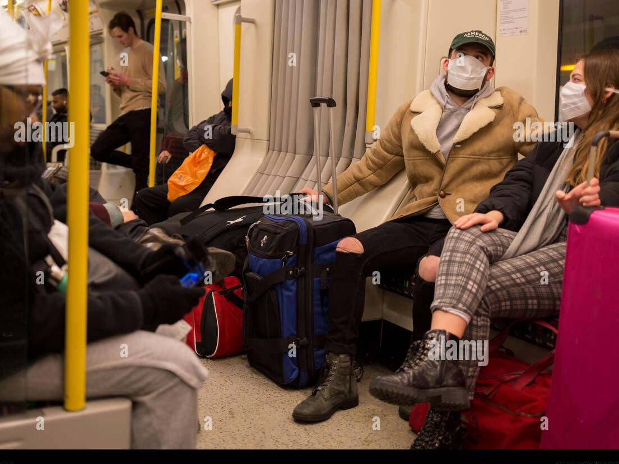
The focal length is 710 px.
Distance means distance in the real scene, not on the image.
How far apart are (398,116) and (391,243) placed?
72 cm

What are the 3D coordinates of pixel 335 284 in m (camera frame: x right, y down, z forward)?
(0.11, 0.22, 3.02)

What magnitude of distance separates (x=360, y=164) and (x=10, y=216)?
263 centimetres

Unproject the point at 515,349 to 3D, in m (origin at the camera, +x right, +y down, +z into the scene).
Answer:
(0.79, 0.45, 2.72)

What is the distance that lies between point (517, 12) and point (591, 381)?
6.95 feet

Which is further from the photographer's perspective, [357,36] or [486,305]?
[357,36]

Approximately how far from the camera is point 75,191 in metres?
1.26

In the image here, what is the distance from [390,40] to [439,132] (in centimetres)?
82

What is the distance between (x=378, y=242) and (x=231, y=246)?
0.85 meters

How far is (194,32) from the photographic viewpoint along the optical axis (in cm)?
616

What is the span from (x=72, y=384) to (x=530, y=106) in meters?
2.58

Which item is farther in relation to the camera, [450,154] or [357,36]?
[357,36]

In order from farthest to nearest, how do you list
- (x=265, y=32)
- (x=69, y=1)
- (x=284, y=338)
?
(x=265, y=32), (x=284, y=338), (x=69, y=1)

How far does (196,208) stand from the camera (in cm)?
519

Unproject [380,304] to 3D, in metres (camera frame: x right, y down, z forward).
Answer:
(0.35, 0.35, 3.47)

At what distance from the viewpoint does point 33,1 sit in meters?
1.39

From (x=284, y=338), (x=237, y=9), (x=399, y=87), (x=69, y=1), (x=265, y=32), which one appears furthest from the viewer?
(x=237, y=9)

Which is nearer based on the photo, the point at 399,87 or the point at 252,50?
the point at 399,87

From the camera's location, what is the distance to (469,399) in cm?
225

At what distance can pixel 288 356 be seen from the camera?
314 cm

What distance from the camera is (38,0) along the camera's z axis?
55.8 inches

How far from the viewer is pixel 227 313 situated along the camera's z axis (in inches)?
140

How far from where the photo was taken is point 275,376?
3.23 meters
